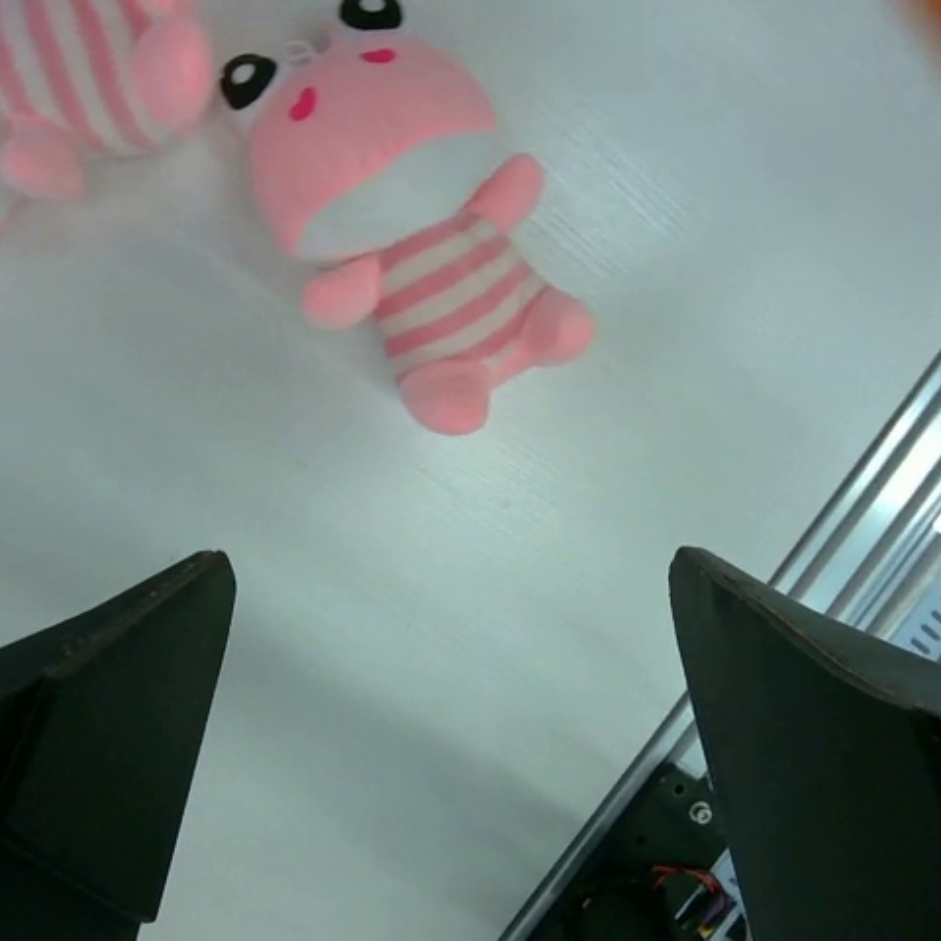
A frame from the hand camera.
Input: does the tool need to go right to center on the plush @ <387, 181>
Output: Nope
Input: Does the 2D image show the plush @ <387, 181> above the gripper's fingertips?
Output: Yep
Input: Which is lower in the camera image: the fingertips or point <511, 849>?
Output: Point <511, 849>
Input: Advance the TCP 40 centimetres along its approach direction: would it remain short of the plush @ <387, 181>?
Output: Nope
